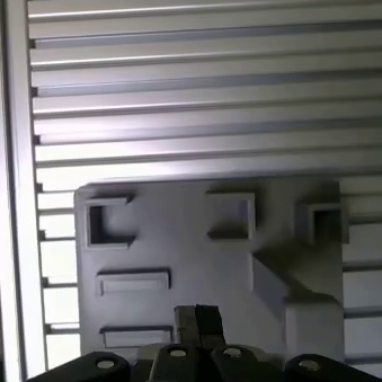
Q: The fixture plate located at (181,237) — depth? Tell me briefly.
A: Maybe 14.3 in.
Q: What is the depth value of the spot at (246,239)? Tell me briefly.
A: 13.5 in.
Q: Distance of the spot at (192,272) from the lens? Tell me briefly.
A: Maybe 14.4 in.
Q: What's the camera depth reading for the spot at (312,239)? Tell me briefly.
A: 13.2 in.
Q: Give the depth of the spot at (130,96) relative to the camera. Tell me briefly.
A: Its depth is about 14.3 in.
